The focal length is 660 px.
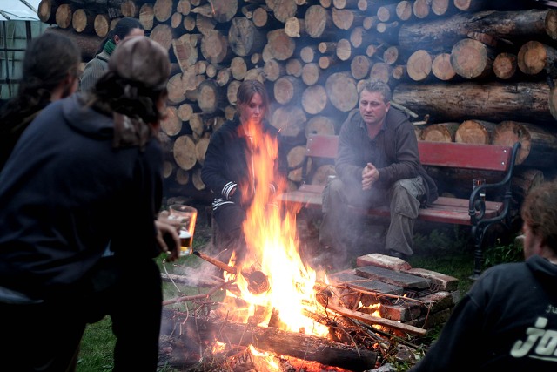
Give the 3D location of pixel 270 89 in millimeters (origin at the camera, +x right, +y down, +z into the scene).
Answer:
(-109, -1270, 8727)

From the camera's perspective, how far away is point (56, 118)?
97.1 inches

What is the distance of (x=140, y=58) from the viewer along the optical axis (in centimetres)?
254

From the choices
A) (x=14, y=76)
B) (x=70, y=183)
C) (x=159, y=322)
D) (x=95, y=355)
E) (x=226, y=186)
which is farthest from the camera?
(x=14, y=76)

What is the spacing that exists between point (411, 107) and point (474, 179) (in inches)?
57.6

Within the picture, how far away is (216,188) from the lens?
20.6 feet

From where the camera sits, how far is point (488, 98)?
7.24 meters

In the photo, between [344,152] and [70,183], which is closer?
[70,183]

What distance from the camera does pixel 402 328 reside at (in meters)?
4.46

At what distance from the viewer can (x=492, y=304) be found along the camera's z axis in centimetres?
232

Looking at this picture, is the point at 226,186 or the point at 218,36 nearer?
the point at 226,186

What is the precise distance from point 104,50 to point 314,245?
3.29 meters

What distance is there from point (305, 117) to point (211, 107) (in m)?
1.35

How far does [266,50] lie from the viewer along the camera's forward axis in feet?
28.2

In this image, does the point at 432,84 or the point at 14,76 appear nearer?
the point at 432,84

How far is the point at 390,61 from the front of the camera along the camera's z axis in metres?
7.91

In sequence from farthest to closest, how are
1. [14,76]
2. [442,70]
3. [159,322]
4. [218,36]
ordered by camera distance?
[14,76] → [218,36] → [442,70] → [159,322]

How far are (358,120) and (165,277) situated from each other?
9.41ft

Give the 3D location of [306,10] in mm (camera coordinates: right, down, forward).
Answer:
(350, -2176, 8219)

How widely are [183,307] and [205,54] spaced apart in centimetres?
461

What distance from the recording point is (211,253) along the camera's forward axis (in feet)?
22.5

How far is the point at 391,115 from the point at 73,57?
4.38 m

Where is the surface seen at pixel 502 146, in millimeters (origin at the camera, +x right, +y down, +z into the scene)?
(2321, -406, 6875)
